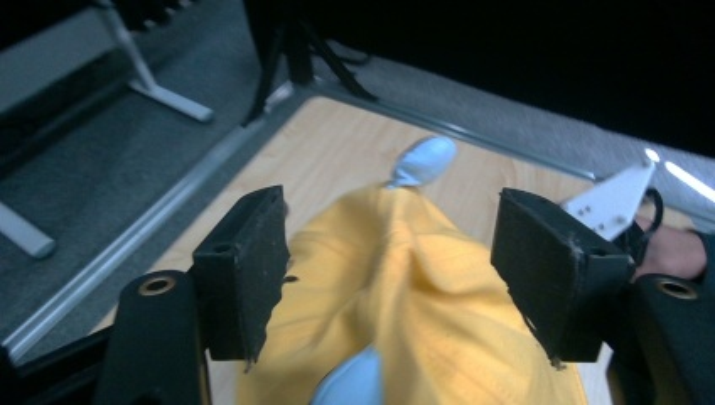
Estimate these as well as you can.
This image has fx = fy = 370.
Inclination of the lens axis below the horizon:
53°
